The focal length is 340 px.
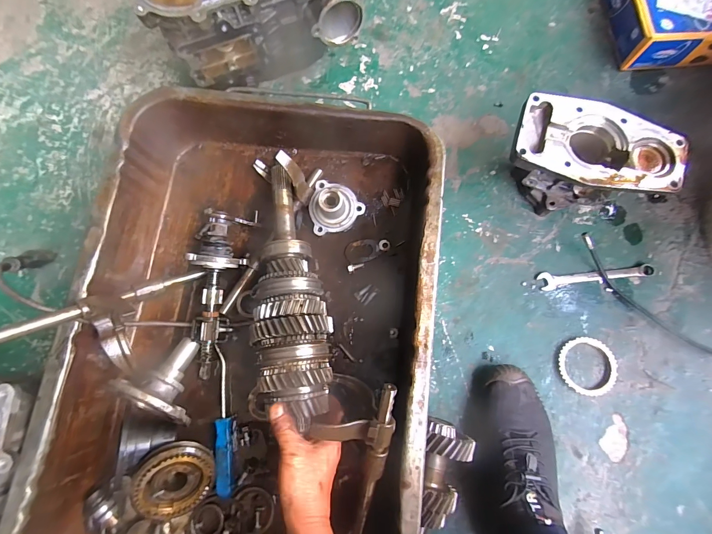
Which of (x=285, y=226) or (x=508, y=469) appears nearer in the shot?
(x=508, y=469)

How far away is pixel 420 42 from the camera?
0.585 metres

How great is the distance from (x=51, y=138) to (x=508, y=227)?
76.3cm

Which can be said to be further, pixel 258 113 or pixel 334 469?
pixel 258 113

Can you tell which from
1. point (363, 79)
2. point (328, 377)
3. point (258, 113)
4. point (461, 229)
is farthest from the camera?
point (363, 79)

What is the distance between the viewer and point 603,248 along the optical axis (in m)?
0.506

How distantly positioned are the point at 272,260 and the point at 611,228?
50.4cm

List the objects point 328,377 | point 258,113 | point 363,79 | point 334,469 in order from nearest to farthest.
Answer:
1. point 334,469
2. point 328,377
3. point 258,113
4. point 363,79

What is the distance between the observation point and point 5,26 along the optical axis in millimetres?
611

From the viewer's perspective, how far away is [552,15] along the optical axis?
58.9 cm

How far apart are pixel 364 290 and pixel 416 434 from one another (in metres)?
0.199

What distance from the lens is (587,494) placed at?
0.454 m

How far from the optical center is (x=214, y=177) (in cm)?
54.0

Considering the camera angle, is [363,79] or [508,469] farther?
[363,79]

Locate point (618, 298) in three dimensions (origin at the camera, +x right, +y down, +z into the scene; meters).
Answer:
(0.385, 0.047, 0.497)

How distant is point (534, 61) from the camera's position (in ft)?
1.904

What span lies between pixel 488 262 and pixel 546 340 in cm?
13.6

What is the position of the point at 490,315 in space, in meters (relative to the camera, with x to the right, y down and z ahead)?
(0.198, 0.071, 0.498)

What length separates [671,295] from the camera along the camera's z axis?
487mm

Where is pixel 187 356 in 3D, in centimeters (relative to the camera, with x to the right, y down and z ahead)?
(-23.1, 12.3, 46.2)

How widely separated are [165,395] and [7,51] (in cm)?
68.8

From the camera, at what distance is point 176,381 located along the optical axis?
0.444 metres

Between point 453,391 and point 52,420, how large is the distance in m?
0.491
